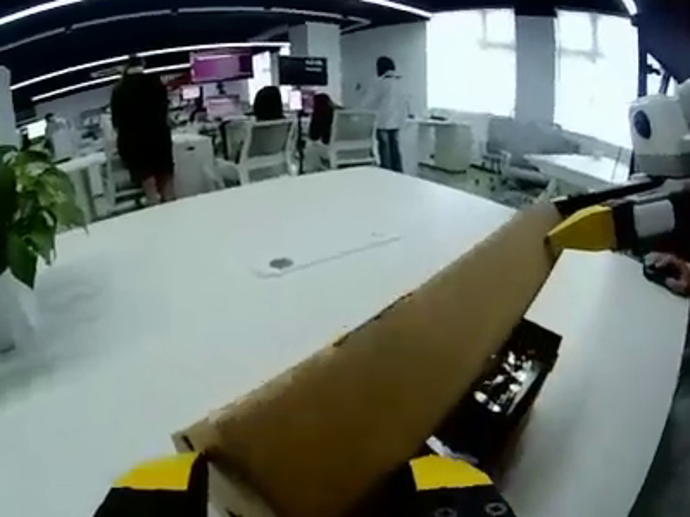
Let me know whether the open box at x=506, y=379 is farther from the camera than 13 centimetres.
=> yes
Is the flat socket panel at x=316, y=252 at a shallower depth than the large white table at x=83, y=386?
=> no
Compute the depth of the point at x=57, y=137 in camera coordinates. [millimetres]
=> 3805 millimetres
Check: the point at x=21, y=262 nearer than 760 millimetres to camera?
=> yes
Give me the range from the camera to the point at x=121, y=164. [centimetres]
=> 257.9 centimetres
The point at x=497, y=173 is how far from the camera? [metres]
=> 4.313 metres
